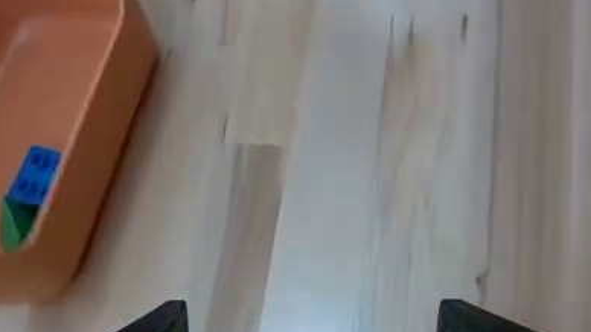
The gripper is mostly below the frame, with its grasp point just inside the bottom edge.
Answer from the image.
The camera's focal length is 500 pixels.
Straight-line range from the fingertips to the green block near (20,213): 0.207 m.
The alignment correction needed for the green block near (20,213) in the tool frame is 0.140 m left and 0.021 m down.
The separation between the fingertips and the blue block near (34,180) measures 0.214 m.
